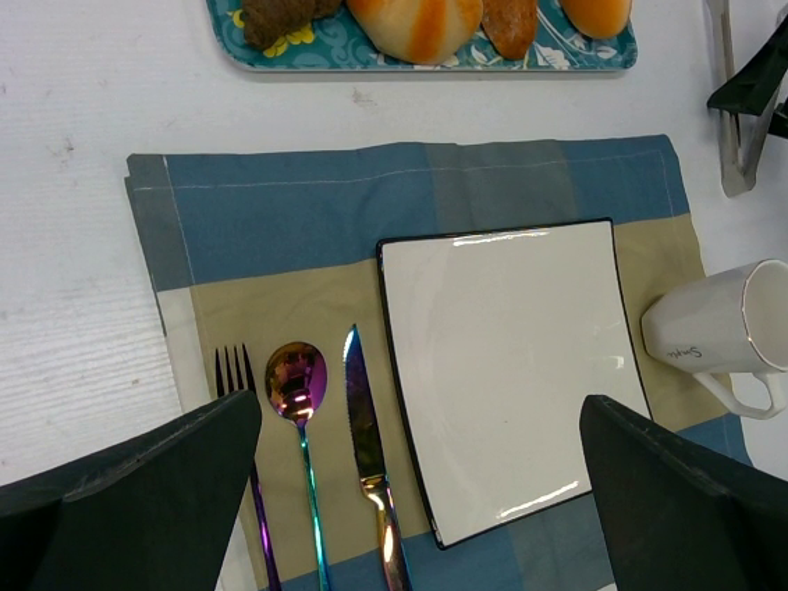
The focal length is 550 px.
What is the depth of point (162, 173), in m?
0.336
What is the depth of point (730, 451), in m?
0.509
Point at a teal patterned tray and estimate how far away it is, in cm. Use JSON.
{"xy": [329, 45], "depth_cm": 39.0}
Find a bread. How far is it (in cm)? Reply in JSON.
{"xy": [415, 31], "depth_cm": 37.7}
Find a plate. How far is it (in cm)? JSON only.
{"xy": [508, 323], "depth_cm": 41.6}
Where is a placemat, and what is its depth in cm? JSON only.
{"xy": [258, 242], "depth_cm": 35.4}
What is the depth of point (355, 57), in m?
0.397
